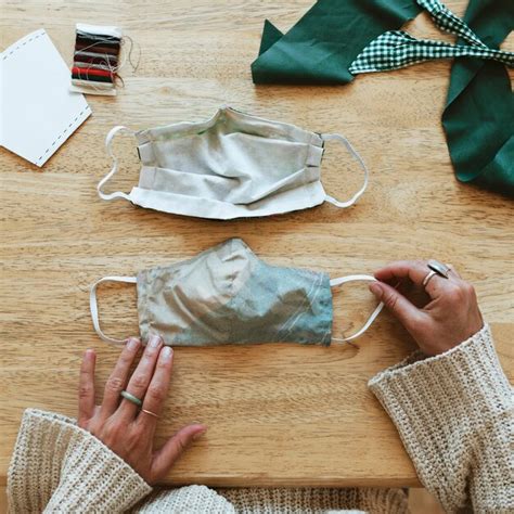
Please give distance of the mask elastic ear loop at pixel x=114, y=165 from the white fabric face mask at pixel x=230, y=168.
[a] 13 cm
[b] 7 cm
[a] 13 cm

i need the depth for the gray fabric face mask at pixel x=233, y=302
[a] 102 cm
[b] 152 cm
[a] 102 cm

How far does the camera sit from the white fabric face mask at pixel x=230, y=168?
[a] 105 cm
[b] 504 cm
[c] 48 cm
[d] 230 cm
[a] 105 cm

